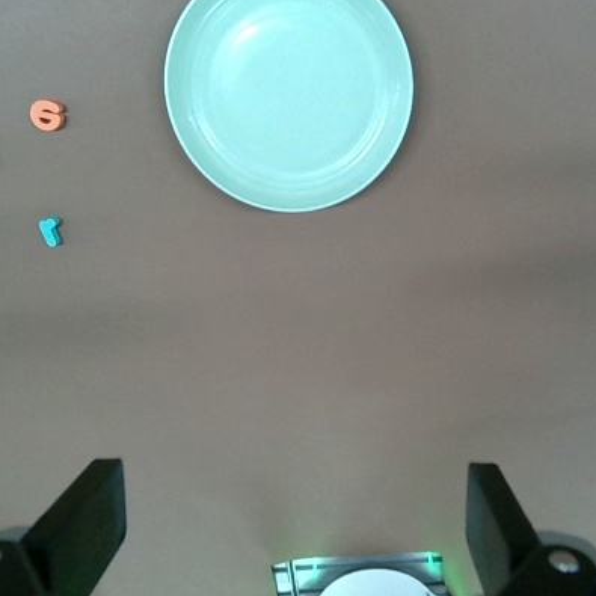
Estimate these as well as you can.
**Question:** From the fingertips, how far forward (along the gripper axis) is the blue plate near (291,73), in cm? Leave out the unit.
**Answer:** 34.1

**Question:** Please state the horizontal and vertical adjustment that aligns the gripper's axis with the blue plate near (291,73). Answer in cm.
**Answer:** left 2.6, up 17.9

